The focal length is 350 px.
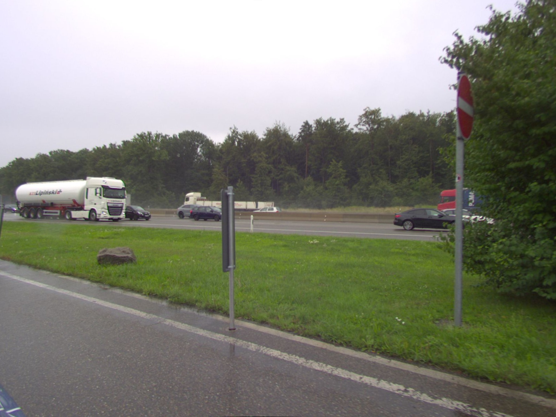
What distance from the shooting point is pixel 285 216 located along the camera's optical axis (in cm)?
3844

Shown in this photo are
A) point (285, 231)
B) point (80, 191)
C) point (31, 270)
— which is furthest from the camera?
point (80, 191)

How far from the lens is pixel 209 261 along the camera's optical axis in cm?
913

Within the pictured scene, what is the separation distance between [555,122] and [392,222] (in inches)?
762

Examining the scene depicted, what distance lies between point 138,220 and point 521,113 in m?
34.4

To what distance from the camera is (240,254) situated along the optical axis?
444 inches

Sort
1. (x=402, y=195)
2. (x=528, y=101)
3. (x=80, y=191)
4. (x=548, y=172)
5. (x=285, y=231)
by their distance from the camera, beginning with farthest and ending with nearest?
(x=402, y=195)
(x=80, y=191)
(x=285, y=231)
(x=548, y=172)
(x=528, y=101)

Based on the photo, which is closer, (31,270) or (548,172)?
(548,172)

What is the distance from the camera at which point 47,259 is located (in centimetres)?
992

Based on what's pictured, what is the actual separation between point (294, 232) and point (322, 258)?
9022mm

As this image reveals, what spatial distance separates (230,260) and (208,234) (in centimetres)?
927

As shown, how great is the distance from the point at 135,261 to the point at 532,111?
808 cm

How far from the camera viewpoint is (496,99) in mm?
4365

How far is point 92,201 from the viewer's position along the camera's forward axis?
29.9m

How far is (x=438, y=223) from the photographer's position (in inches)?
864

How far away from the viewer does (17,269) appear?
987 cm

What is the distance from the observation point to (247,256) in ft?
33.8

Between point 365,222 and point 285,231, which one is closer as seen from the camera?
point 285,231

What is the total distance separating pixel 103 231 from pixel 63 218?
1378cm

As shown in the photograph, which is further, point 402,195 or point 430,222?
point 402,195

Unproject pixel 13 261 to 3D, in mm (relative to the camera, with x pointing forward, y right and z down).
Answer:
(9924, -7879, 1540)

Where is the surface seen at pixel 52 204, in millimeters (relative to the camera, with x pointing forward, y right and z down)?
(33372, -22392, -349)

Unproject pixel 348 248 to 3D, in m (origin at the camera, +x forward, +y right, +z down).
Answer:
(13.64, 2.73, 1.50)
